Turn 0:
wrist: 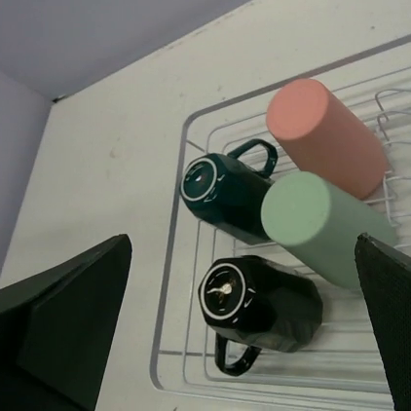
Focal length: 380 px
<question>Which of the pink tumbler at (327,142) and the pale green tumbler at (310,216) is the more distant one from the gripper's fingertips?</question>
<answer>The pink tumbler</answer>
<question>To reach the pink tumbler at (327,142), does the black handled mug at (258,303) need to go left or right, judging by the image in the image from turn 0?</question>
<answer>Right</answer>
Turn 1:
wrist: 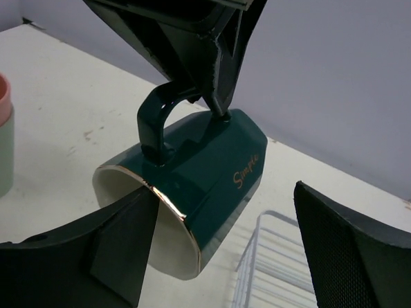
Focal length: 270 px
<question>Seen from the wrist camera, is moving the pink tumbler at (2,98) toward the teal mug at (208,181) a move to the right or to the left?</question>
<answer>Right</answer>
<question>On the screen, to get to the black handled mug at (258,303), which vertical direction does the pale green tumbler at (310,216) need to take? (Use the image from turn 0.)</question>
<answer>Down</answer>
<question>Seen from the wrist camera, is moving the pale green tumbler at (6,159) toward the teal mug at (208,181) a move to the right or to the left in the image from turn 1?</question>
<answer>Right</answer>
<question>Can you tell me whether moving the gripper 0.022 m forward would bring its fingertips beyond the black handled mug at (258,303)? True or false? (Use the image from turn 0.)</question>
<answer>False</answer>
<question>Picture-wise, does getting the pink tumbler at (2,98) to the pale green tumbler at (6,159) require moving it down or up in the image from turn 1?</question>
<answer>Down</answer>
